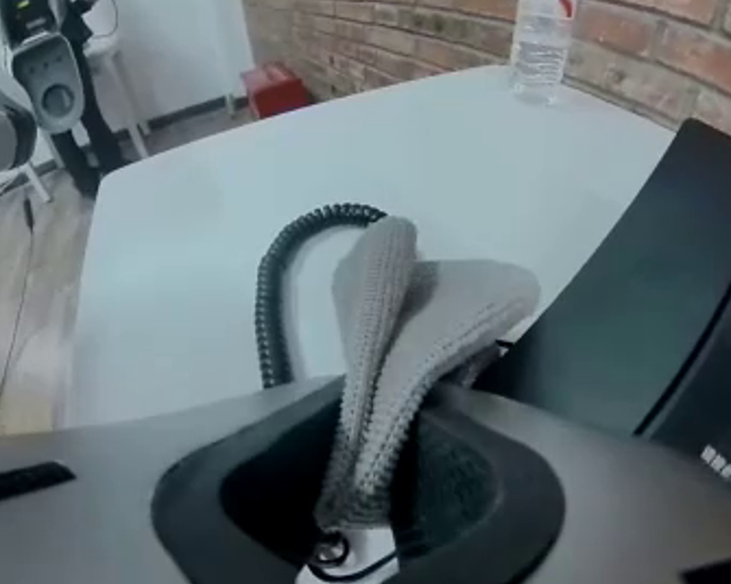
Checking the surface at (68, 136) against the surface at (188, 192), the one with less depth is the surface at (188, 192).
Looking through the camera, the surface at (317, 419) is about 8.7 centimeters away.
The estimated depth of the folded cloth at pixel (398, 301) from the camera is 11.3 centimeters.
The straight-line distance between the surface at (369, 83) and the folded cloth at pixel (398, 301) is 93.0 centimeters.
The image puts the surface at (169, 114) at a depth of 210.5 centimeters.
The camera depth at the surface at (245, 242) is 21.4 centimeters.
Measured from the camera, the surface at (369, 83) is 82.3 centimeters away.
